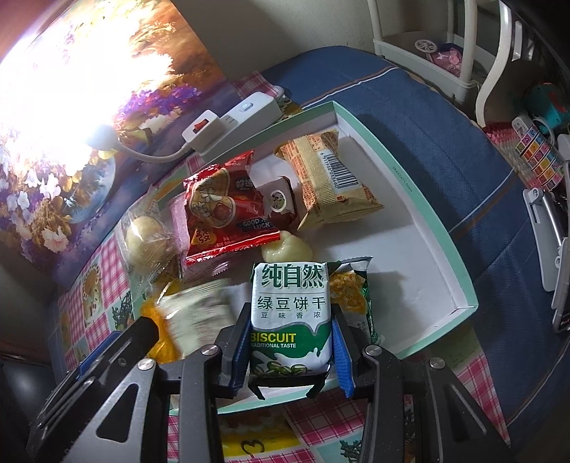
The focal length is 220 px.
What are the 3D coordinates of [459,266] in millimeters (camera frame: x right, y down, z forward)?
(120, 11, 120)

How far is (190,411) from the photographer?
47 millimetres

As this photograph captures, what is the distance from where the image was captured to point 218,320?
0.163 m

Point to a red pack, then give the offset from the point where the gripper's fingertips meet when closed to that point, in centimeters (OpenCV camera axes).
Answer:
[224, 214], offset (-4.5, -6.2, 1.6)

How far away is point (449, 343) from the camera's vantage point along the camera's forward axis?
128mm

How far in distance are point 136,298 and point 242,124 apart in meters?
0.237

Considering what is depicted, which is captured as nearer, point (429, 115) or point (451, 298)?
point (451, 298)

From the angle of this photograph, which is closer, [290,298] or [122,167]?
[290,298]

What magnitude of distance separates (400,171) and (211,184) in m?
0.146

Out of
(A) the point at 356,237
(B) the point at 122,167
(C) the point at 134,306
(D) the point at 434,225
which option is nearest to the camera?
(D) the point at 434,225

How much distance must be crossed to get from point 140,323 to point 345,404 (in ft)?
0.524

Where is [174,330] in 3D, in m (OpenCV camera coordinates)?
(-0.097, 0.068, 0.158)

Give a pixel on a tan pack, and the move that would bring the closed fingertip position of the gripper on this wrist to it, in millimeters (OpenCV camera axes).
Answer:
[331, 182], offset (30, -86, 22)

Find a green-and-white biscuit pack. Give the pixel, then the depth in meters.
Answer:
[290, 321], 0.102 meters

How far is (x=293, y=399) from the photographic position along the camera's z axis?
12.5 centimetres

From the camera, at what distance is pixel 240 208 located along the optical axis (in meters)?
0.146

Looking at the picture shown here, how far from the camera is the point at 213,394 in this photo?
6.2 centimetres

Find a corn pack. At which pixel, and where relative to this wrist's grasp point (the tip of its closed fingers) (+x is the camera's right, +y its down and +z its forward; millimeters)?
(353, 296), offset (41, -7, 7)

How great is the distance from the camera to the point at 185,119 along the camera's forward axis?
237 millimetres

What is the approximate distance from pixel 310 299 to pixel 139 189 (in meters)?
0.328

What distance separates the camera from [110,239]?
0.975ft
